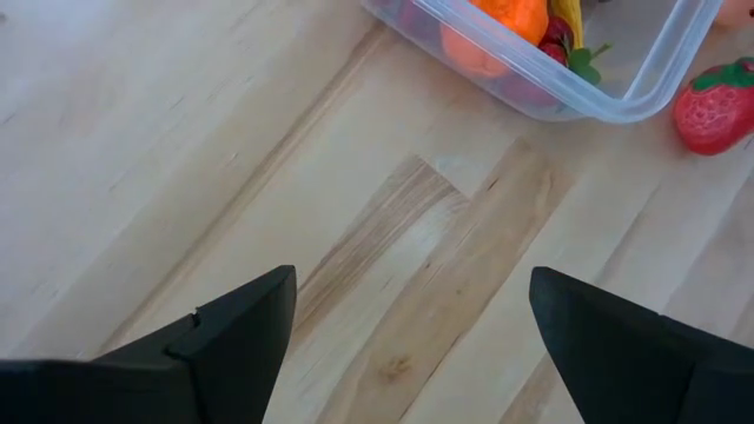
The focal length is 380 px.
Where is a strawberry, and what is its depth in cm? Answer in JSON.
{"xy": [713, 110], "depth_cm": 20.9}
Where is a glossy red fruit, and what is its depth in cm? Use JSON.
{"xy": [559, 35], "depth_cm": 20.3}
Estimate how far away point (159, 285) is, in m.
0.192
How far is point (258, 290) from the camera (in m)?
0.087
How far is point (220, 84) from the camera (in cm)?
20.0
